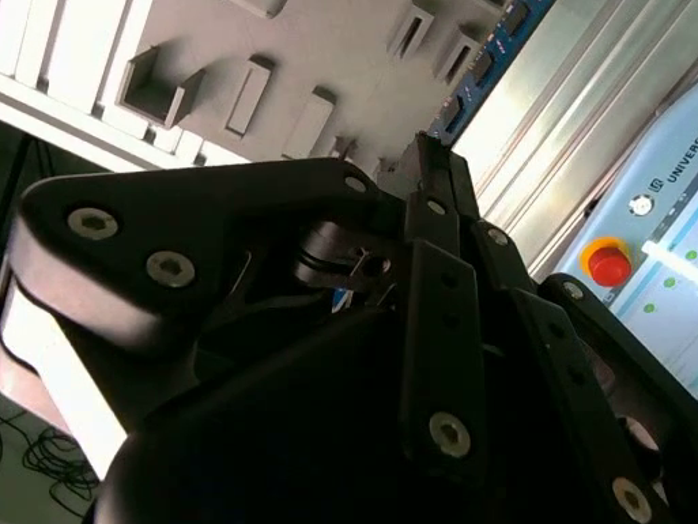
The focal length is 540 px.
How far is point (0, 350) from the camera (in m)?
0.084
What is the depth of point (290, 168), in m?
0.106
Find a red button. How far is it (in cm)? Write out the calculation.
Pixel: (610, 268)
Endpoints: (588, 267), (630, 267)
Span in the image = 630 - 588 = 42 px
Actual span ≈ 2.9 cm
Depth = focal length × actual span / span in the image = 540 × 2.9 / 42 = 37.3 cm
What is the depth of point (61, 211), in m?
0.071
